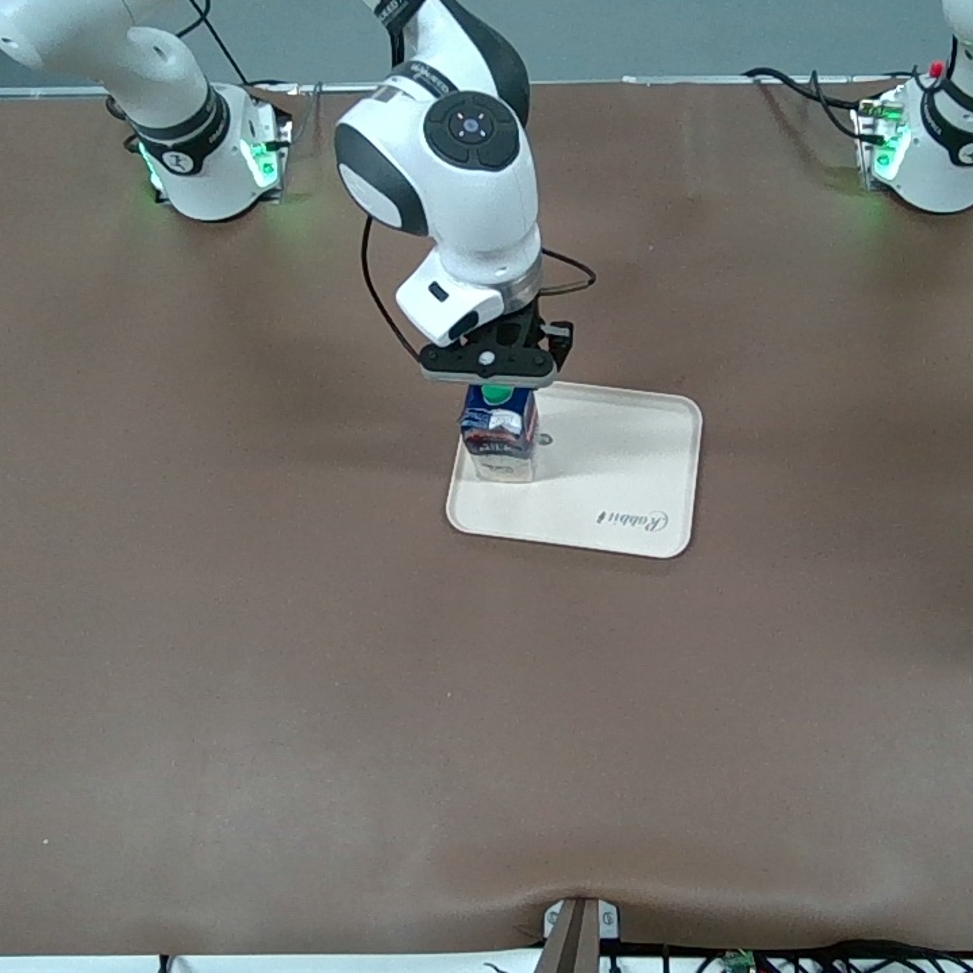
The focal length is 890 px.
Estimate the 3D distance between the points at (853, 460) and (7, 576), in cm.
106.9
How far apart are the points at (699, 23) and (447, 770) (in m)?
2.180
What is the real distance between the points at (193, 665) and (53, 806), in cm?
20.8
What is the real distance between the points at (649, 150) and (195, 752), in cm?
100.6
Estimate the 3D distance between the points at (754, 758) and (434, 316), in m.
0.614
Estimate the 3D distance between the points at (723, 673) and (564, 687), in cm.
18.7
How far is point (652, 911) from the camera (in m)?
0.942
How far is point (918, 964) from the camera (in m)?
0.937
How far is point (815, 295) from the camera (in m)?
1.218
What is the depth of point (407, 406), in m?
1.173
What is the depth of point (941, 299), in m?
1.214
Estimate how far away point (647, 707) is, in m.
1.032
